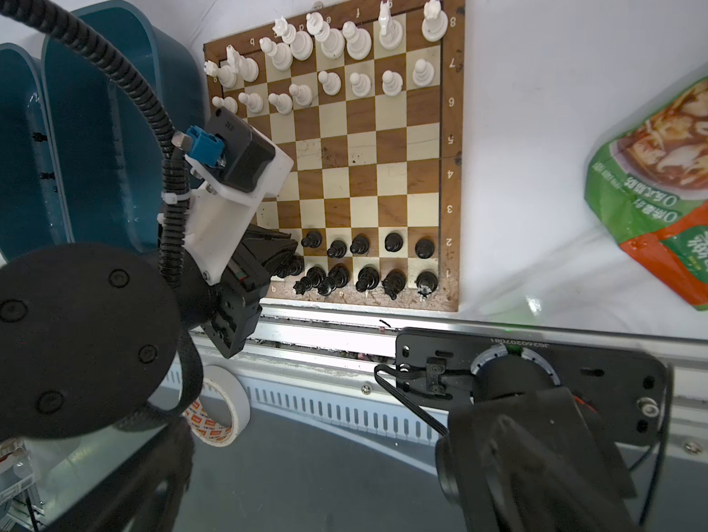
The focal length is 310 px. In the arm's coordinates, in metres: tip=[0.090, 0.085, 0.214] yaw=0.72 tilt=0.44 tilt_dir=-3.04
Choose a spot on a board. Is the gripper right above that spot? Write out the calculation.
Board: at (376, 149)
Where the gripper would land: (415, 276)
Offset right in the image ≈ -0.037 m
Offset up in the image ≈ 0.100 m
Image right, in the arm's axes = (cos(yaw), sin(yaw)) = (cos(0.72), sin(0.72)) = (0.752, 0.659)
Image up, in the arm's axes = (-sin(yaw), cos(yaw)) = (-0.659, 0.752)
Move = offset right × image right + offset up × image up = -0.037 × (0.752, 0.659) + 0.100 × (-0.659, 0.752) = (-0.094, 0.051) m
New position = tip + move = (0.090, 0.085) + (-0.094, 0.051) = (-0.004, 0.136) m
Length of the move = √((-0.094)² + 0.051²) = 0.107 m
Lined up (within 0.02 m)? 0.107 ≥ 0.02, so no
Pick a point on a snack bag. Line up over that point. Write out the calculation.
Snack bag: at (686, 189)
Where the gripper would land: (415, 276)
Offset right in the image ≈ 0.166 m
Offset up in the image ≈ 0.070 m
Image right, in the arm's axes = (cos(yaw), sin(yaw)) = (cos(0.72), sin(0.72)) = (0.752, 0.659)
Image up, in the arm's axes = (-sin(yaw), cos(yaw)) = (-0.659, 0.752)
Move = offset right × image right + offset up × image up = 0.166 × (0.752, 0.659) + 0.070 × (-0.659, 0.752) = (0.079, 0.162) m
New position = tip + move = (0.090, 0.085) + (0.079, 0.162) = (0.169, 0.247) m
Length of the move = √(0.079² + 0.162²) = 0.180 m
Lined up before the move (within 0.02 m)? 0.180 ≥ 0.02, so no
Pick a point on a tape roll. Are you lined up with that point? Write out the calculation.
Tape roll: at (218, 435)
Where the gripper would land: (415, 276)
Offset right in the image ≈ -0.240 m
Offset up in the image ≈ -0.223 m
Image right, in the arm's axes = (cos(yaw), sin(yaw)) = (cos(0.72), sin(0.72)) = (0.752, 0.659)
Image up, in the arm's axes = (-sin(yaw), cos(yaw)) = (-0.659, 0.752)
Move = offset right × image right + offset up × image up = -0.240 × (0.752, 0.659) + (-0.223) × (-0.659, 0.752) = (-0.034, -0.326) m
New position = tip + move = (0.090, 0.085) + (-0.034, -0.326) = (0.056, -0.241) m
Length of the move = √((-0.034)² + (-0.326)²) = 0.328 m
Lined up (within 0.02 m)? 0.328 ≥ 0.02, so no
